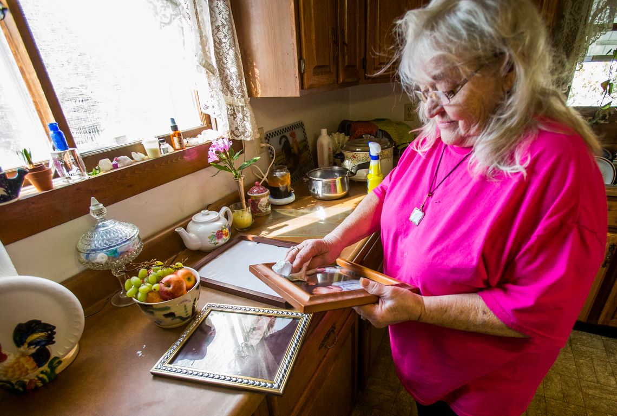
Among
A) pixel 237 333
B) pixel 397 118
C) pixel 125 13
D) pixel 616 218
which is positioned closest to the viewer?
pixel 237 333

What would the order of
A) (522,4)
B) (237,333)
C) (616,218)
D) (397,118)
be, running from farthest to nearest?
(397,118)
(616,218)
(237,333)
(522,4)

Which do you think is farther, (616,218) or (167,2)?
(616,218)

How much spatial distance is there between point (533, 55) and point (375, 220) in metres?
0.57

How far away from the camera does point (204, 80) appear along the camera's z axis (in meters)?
1.08

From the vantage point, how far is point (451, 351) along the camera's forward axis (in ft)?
2.38

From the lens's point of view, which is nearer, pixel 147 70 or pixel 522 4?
pixel 522 4

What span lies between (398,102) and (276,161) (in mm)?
1161

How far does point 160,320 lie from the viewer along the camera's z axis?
722mm

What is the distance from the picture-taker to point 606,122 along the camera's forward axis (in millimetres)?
1661

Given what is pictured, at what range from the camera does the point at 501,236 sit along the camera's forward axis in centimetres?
59

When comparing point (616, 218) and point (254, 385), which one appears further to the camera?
point (616, 218)

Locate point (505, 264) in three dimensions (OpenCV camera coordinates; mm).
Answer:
(382, 111, 603)

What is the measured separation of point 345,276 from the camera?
75 cm

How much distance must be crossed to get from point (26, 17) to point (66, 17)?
9cm

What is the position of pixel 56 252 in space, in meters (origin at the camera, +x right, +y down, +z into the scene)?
(-0.66, 0.12, 0.81)

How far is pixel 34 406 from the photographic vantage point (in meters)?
0.58

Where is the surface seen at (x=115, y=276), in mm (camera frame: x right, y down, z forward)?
(-563, 200, 905)

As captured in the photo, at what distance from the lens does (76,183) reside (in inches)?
32.1

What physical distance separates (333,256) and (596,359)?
1672 mm

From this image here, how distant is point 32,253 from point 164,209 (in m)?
0.38

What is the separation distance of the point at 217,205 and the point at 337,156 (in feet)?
2.56

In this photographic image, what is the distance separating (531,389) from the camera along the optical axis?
2.40ft
